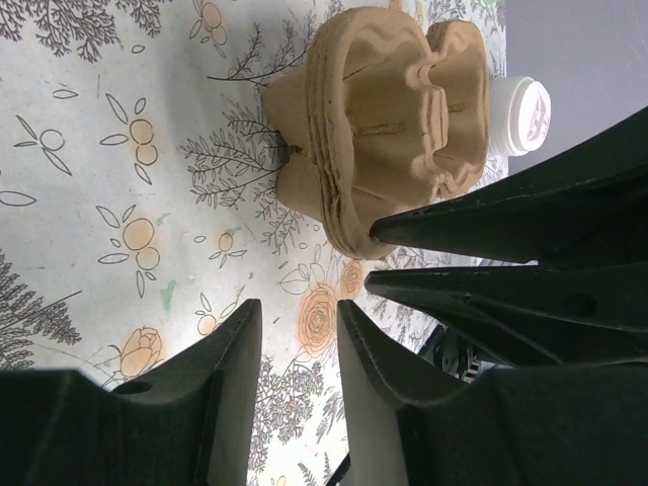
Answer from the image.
I want the depth gap: how far behind point column 293, row 254 is point column 533, row 45?
39.7 cm.
how far away is point column 533, row 45 from point column 252, row 270
61.2 cm.
Quick one: point column 316, row 76 or point column 253, row 405, which is farther out from the camera?
Point column 316, row 76.
Using depth, how far is point column 62, row 280 from point column 293, row 254?
11.9 cm.
Let me know the depth of point column 461, row 182.
26.8 cm.
